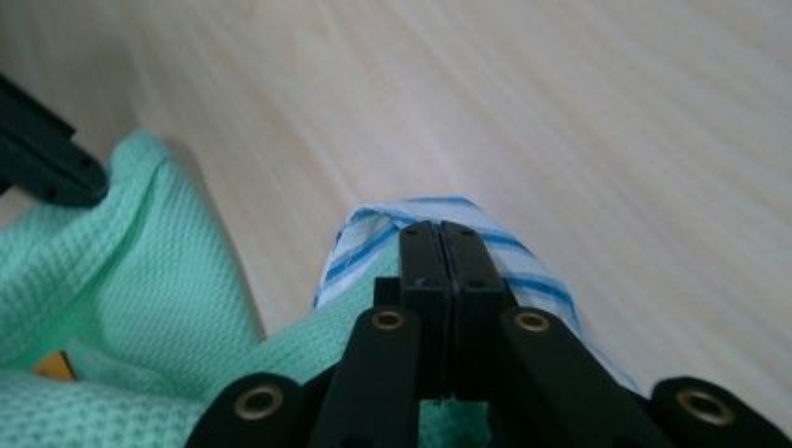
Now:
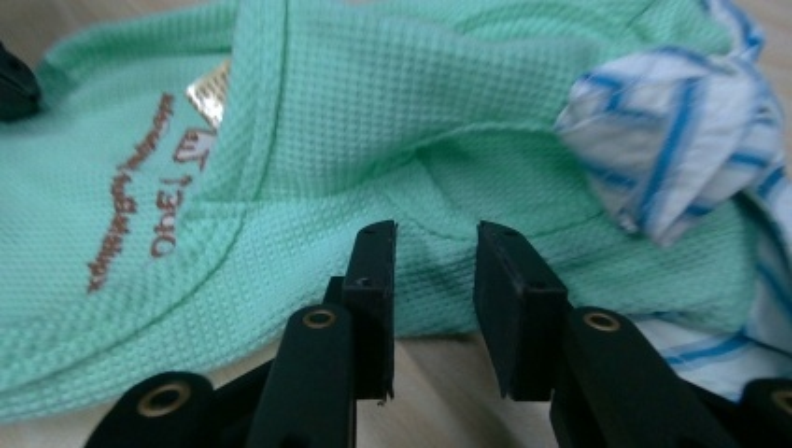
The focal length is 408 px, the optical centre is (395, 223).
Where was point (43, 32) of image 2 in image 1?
[122, 103]
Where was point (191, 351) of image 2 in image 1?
out of view
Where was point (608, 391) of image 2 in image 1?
on the gripper
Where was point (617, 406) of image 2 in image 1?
on the gripper
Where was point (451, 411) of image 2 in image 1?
out of view
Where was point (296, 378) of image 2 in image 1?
on the gripper
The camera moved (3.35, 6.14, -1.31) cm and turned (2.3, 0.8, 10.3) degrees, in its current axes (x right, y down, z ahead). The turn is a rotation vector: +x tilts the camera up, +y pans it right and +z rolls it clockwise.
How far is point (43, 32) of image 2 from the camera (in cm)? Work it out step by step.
In image 1: (122, 103)
Lens distortion: small
Without the rotation = (122, 103) rotated by (-2.3, -0.8, -10.3) degrees = (100, 170)
Parallax in y = 170 − 32 = 138 px
Pixels from centre = 170 − 223 = -53 px
Depth = (focal length × move down − pixels from centre × move ahead) / parallax = (408 × 6.14 − (-53) × (-1.31)) / 138 = (2505.12 − 69.43) / 138 = 2435.69 / 138 = 17.6 cm
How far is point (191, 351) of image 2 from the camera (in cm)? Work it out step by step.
In image 1: out of view, so can't triangulate
Depth by eye ≈ 9.2 cm
